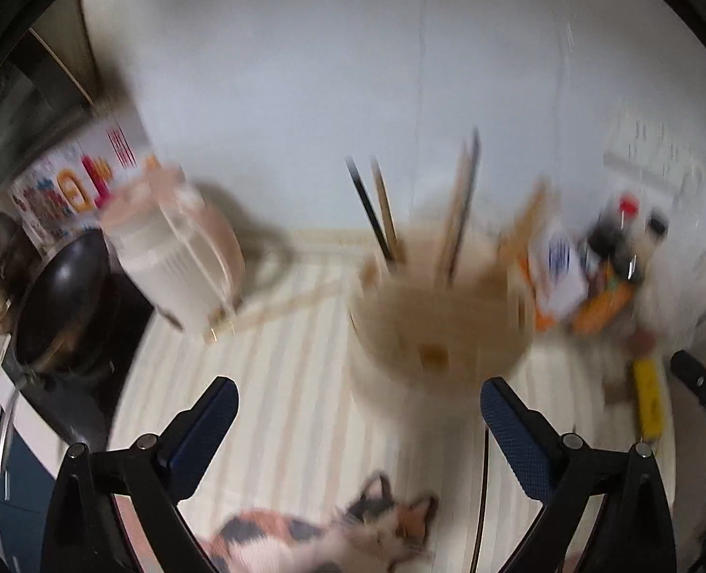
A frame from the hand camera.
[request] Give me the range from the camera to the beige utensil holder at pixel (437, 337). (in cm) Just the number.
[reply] 18
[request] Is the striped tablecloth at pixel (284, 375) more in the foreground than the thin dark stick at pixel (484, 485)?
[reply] No
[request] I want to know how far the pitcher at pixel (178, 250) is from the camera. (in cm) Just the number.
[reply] 30
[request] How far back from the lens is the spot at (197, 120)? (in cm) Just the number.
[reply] 31
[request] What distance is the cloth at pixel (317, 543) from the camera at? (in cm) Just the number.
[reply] 24
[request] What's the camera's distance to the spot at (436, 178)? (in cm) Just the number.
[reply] 36
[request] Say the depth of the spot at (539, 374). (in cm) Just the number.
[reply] 34
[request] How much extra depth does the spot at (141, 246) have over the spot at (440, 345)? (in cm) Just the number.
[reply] 10
